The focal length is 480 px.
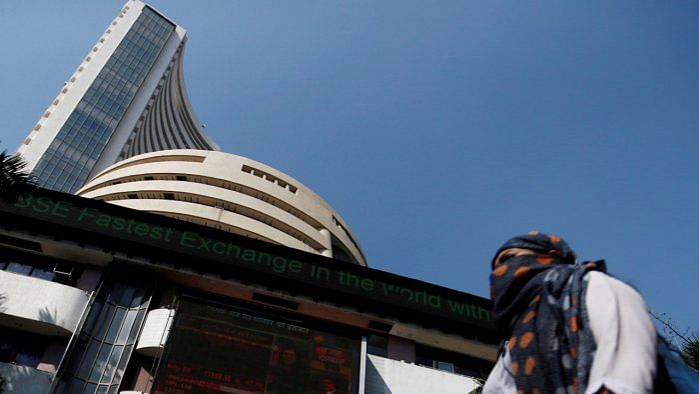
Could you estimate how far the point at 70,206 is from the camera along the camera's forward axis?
19.6m

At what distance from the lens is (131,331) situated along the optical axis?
696 inches

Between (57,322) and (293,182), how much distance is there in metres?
17.4

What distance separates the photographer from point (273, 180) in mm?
31219

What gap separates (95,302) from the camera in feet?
58.9

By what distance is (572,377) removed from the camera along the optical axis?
6.50ft

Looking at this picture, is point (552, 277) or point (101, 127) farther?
point (101, 127)

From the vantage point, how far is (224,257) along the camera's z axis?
19.5 metres

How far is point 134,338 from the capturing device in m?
17.5

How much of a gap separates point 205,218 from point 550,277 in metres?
25.0

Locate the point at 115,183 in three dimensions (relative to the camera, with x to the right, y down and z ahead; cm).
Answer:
(-1520, -88, 3139)

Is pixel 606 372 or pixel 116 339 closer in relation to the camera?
pixel 606 372

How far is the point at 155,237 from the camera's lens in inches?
766

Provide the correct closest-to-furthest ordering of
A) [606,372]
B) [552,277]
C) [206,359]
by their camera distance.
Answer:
[606,372], [552,277], [206,359]

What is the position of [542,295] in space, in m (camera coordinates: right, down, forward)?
(0.89, 0.45, 2.22)

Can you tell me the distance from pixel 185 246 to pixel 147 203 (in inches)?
330

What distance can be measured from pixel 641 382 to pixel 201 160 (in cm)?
3067

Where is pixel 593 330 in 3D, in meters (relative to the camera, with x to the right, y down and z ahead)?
(0.96, 0.53, 1.91)

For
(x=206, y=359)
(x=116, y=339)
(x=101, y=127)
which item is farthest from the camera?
(x=101, y=127)

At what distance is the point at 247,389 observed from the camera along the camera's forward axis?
14.6m

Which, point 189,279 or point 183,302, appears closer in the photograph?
point 183,302

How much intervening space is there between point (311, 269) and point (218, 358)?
6.30 meters

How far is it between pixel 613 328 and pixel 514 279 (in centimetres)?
58
